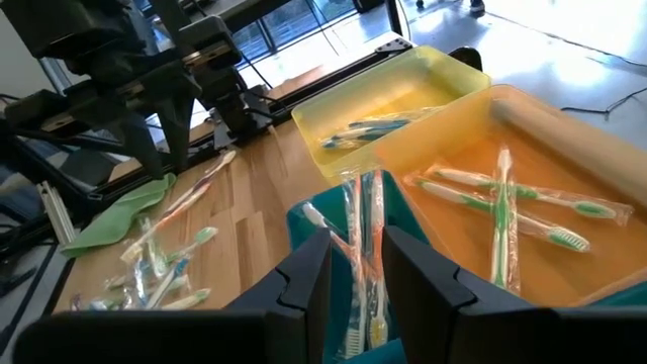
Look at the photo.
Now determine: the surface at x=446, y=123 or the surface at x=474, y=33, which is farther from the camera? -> the surface at x=474, y=33
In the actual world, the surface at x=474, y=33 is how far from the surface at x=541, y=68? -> approx. 72.0 cm
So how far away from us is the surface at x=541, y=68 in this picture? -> approx. 187.3 cm
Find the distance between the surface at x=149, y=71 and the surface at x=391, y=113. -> approx. 38.8 cm
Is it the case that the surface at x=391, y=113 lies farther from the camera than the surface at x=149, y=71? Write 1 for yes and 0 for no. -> 1
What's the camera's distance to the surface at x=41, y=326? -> approx. 3.4 cm
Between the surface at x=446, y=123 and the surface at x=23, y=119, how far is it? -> approx. 41.9 cm
